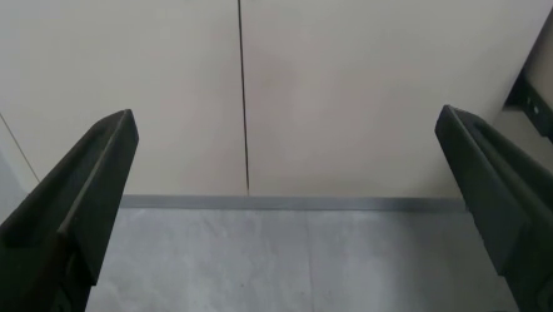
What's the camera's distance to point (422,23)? About 54.9 cm from the camera.
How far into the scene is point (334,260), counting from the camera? Looks like 85.8 cm.
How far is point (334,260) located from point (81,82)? I'd say 59.4 cm.
